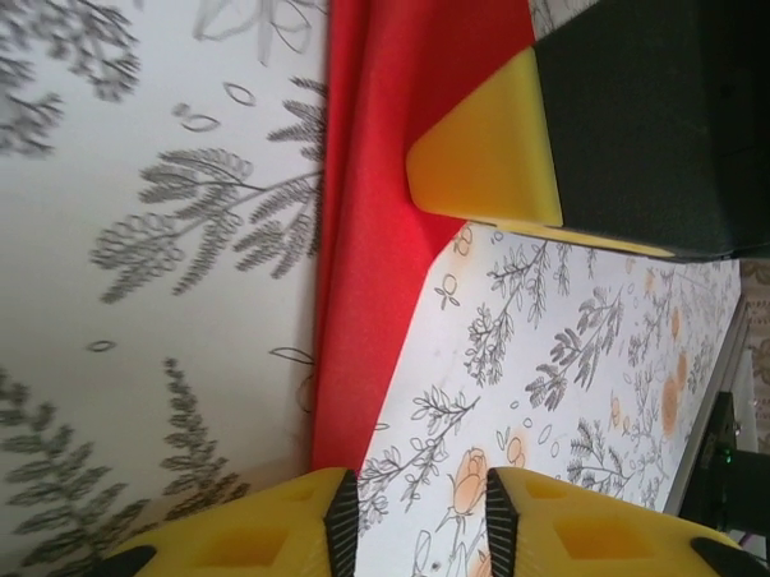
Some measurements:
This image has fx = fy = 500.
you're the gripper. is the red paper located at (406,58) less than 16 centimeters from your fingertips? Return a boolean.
true
